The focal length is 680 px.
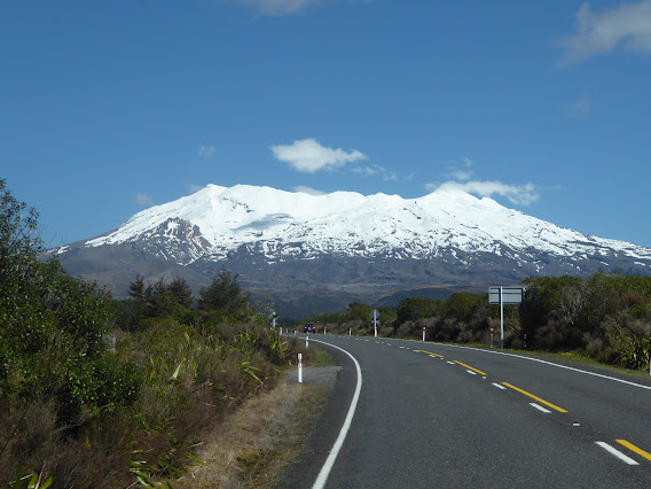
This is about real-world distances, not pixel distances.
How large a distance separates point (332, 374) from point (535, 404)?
1005cm

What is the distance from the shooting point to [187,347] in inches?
639

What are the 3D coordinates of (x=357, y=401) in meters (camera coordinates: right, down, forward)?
(0.70, 3.46, 15.05)

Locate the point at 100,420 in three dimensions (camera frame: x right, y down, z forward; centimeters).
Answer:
(-280, 219, 852)

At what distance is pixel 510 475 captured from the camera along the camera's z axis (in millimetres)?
7630

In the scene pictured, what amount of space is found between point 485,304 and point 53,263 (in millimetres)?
38744

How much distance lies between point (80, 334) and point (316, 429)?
416 centimetres

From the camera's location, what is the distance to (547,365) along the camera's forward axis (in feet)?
74.9

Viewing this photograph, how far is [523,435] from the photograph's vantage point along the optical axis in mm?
9967

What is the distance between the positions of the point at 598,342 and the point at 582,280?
28.7 ft

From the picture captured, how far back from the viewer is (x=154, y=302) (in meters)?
64.1

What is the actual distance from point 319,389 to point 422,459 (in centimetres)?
968

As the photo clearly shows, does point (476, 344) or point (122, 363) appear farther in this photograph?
point (476, 344)

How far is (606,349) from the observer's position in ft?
83.3

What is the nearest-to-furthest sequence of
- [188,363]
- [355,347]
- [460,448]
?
[460,448], [188,363], [355,347]

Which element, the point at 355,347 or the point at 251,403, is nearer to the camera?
the point at 251,403

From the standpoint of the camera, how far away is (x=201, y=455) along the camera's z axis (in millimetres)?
9350

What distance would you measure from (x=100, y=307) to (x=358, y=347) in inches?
1166

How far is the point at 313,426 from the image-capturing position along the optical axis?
1197cm

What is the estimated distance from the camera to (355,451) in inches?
368

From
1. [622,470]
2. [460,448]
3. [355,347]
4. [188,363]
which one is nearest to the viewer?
[622,470]

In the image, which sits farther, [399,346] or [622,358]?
[399,346]

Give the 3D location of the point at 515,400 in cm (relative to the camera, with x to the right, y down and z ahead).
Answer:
(390, 319, 1397)
